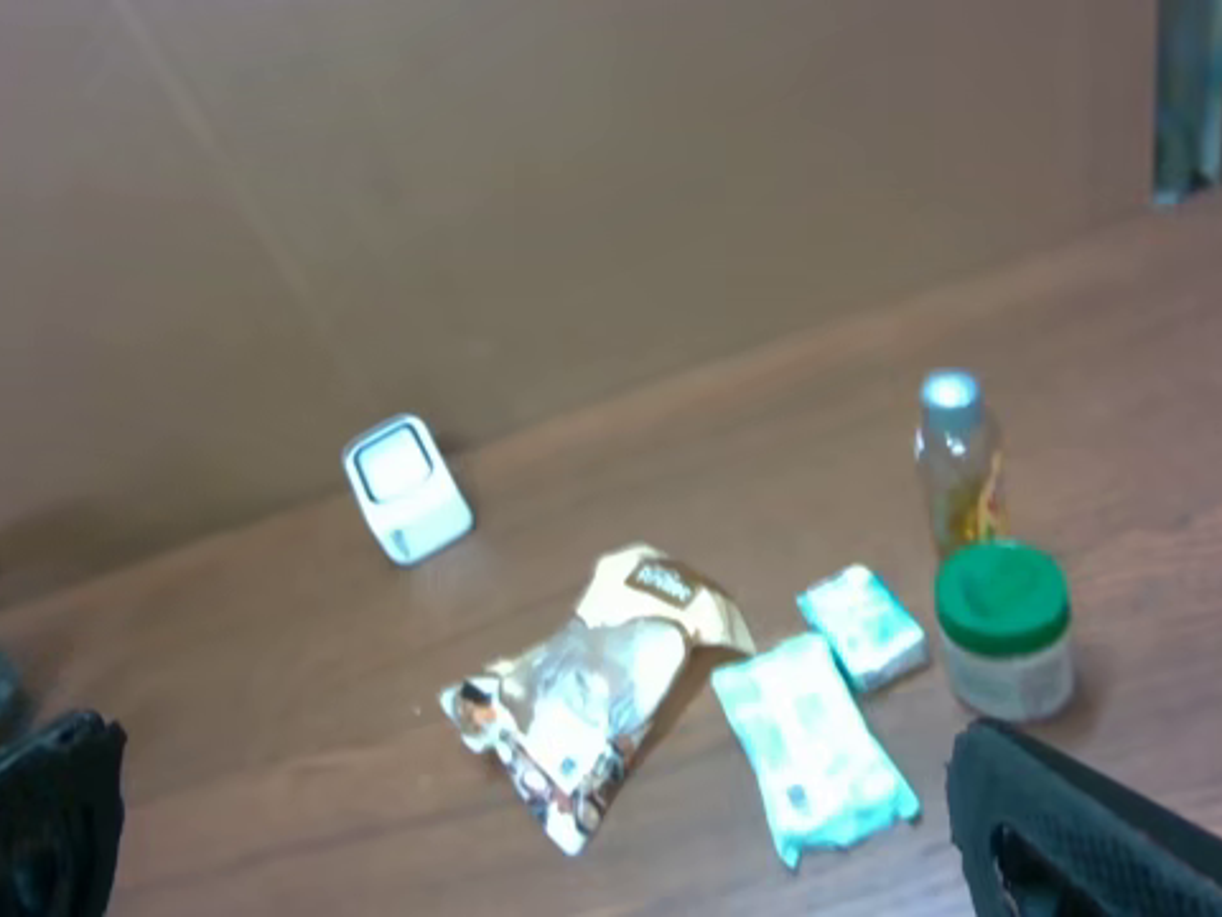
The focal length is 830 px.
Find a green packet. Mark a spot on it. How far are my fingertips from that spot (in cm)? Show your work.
Where the fingertips would meet: pixel (553, 758), depth: about 9.5 cm
Green packet: pixel (836, 793), depth: about 45.6 cm
Ahead = object depth - fingertip depth = 45.6 - 9.5 = 36.1 cm
Right of the fingertips: about 15.6 cm
Down from the fingertips: about 15.3 cm
Total distance = sqrt(ahead^2 + right^2 + down^2) = sqrt(36.1^2 + 15.6^2 + 15.3^2) = 42.2 cm
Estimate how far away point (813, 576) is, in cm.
60.8
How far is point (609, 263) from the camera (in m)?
0.819
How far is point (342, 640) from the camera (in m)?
0.769
